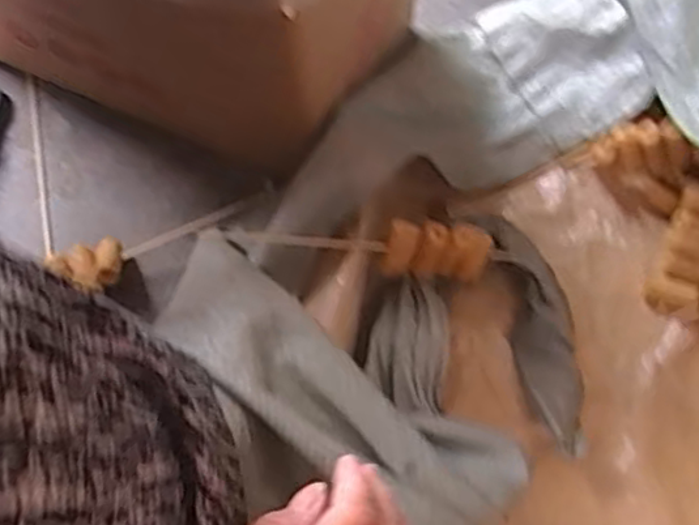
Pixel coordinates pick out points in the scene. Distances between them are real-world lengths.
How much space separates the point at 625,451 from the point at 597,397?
0.139ft

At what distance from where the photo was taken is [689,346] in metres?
0.58

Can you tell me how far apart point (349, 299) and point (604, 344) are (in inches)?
7.96

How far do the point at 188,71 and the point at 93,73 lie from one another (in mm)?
112

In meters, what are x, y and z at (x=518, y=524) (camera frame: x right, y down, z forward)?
(0.117, 0.182, 0.547)

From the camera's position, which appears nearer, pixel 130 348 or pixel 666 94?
pixel 130 348

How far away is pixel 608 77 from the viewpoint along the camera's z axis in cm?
63.3

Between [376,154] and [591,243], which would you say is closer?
[376,154]

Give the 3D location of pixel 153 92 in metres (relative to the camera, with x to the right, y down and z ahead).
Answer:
(-0.148, -0.129, 0.600)

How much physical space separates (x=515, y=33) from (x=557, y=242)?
0.19 metres

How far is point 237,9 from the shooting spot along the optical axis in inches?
16.33

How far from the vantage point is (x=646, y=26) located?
0.51m

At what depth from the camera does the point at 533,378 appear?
22.03 inches

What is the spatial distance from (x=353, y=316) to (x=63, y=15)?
0.29 meters

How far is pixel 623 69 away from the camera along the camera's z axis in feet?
2.06

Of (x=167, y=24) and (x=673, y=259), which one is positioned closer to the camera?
(x=167, y=24)

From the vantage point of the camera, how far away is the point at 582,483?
0.55 meters

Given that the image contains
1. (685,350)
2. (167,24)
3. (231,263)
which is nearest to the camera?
(231,263)

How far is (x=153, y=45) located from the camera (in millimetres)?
543

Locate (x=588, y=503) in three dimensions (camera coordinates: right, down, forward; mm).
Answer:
(167, 168, 547)

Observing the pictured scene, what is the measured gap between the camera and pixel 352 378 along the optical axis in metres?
0.43

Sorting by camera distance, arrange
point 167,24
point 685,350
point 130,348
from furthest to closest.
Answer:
point 685,350 > point 167,24 > point 130,348

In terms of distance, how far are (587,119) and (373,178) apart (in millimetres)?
216
